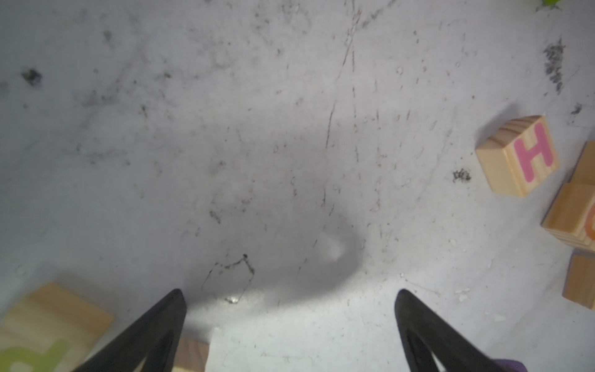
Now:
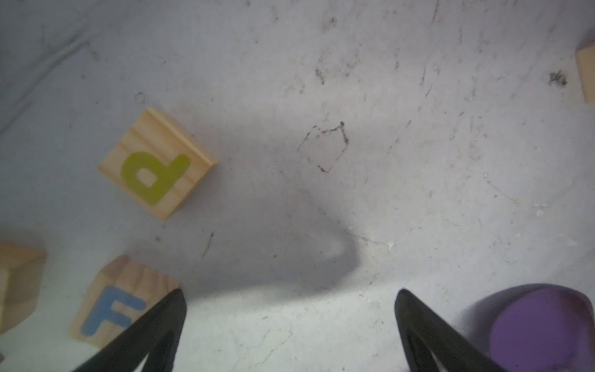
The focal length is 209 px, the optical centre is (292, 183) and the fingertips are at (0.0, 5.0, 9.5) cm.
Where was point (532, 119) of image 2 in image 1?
[442, 216]
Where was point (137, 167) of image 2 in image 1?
out of view
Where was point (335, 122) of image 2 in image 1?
[237, 256]
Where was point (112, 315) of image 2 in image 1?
out of view
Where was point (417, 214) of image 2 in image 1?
[337, 323]
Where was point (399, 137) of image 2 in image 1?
[307, 256]
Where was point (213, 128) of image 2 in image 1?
[105, 284]
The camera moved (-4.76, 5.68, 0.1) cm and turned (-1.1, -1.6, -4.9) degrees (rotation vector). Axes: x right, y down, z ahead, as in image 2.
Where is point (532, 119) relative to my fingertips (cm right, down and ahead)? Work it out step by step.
In image 1: (442, 216)
Lens distortion: small
Without the rotation = (442, 216) rotated by (1.1, 1.6, 4.9) degrees = (447, 226)
Parallax in y = 226 − 119 = 107 px
Pixels from centre = 226 − 183 = 43 px
Depth = (focal length × move down − pixels from centre × move ahead) ÷ parallax = (209 × 5.68 − 43 × 0.1) ÷ 107 = (1187.12 − 4.3) ÷ 107 = 1182.82 ÷ 107 = 11.1 cm
Right of the camera ≈ 12.8 cm
Down from the camera ≈ -3.2 cm
From the fingertips = (right, down, depth) − fingertips = (12.8, -3.2, 11.1) − (0.0, 5.0, 9.5) = (12.8, -8.2, 1.6) cm
Between the fingers? no
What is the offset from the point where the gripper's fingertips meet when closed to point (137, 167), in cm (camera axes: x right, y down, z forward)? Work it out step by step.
In image 1: out of view, so can't triangulate
Depth by eye ≈ 8.0 cm
Right of the camera = (x − centre x) × depth ÷ focal length = (137 − 292) × 8.0 ÷ 209 = -5.9 cm
Down from the camera = (y − centre y) × depth ÷ focal length = (167 − 183) × 8.0 ÷ 209 = -0.6 cm
From the fingertips = (right, down, depth) − fingertips = (-5.9, -0.6, 8.0) − (0.0, 5.0, 9.5) = (-5.9, -5.6, -1.5) cm
Between the fingers? no
